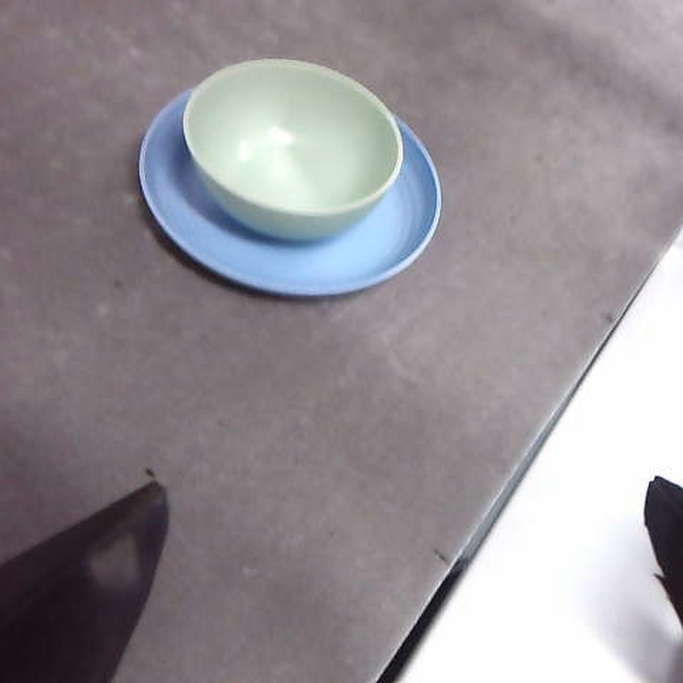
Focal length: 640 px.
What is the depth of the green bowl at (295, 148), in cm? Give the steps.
True span ≈ 13.6 cm
Edges: (218, 71), (362, 215)
Span in the image = √((362 − 218)² + (215 − 71)²) = 204 px
Distance = focal length × true span / span in the image = 640 × 13.6 / 204 = 42.7 cm
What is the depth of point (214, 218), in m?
0.429
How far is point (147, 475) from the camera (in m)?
0.334
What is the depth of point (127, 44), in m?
0.505
